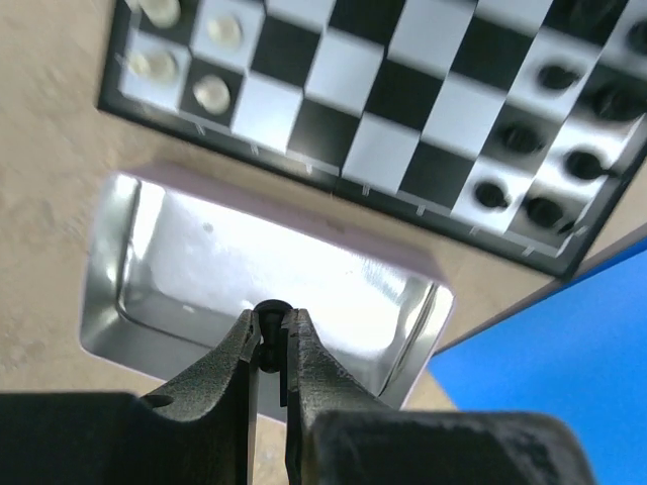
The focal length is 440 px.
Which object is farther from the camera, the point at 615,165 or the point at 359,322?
the point at 359,322

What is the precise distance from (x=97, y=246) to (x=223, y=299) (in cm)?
8.4

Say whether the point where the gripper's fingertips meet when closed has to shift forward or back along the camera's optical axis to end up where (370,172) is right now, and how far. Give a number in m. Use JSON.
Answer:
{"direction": "forward", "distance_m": 0.088}

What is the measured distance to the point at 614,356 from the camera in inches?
10.53

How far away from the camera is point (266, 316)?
131 mm

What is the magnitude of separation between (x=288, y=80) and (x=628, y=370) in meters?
0.263

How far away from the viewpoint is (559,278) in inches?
9.76

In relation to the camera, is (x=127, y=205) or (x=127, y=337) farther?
(x=127, y=337)

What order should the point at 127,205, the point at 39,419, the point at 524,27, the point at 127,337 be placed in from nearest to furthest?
the point at 39,419 < the point at 524,27 < the point at 127,205 < the point at 127,337

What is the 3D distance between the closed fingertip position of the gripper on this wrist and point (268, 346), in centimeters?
4.2

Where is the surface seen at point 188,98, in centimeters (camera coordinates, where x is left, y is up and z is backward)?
(7.3, 7.7, -22.9)

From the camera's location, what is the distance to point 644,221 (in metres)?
0.250

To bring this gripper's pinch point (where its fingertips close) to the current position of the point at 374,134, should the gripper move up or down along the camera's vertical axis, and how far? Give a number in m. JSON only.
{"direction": "up", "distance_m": 0.083}

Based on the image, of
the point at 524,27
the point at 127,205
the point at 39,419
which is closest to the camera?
the point at 39,419

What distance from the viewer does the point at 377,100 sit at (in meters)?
0.224

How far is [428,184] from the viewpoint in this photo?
236 millimetres

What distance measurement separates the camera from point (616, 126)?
220 millimetres

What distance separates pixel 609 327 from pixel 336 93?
20.9 cm

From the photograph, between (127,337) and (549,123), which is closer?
(549,123)

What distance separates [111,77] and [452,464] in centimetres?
25.7

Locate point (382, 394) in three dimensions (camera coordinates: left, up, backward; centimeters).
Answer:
(-3.9, -10.1, -29.0)

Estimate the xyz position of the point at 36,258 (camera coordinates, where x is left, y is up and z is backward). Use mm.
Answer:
(195, -11, -284)

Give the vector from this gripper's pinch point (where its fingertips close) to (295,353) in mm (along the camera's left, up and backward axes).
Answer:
(-8, 1, 47)

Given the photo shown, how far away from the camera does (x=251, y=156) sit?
9.37 inches

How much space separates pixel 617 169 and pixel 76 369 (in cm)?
36.7

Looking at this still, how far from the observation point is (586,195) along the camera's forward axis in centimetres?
23.2

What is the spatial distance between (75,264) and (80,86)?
0.378ft
